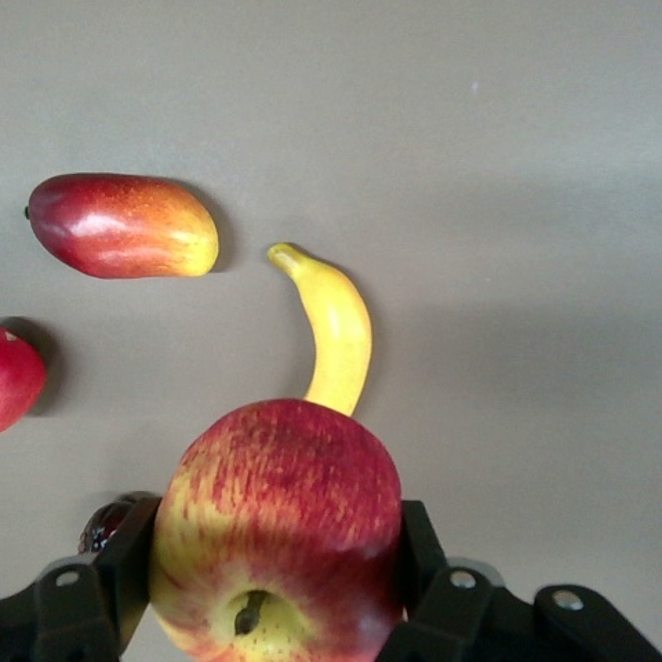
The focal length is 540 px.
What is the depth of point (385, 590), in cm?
13.0
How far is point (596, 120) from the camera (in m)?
0.335
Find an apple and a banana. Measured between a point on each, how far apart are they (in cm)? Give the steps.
Apple: pixel (276, 534), depth ≈ 12.4 cm
Banana: pixel (331, 299), depth ≈ 34.6 cm
Gap across the image ≈ 7.3 cm
Depth gap = 34.6 - 12.4 = 22.2 cm
Straight-line distance = sqrt(gap across the image^2 + depth gap^2) = sqrt(7.3^2 + 22.2^2) = 23.4 cm
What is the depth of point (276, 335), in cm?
38.7
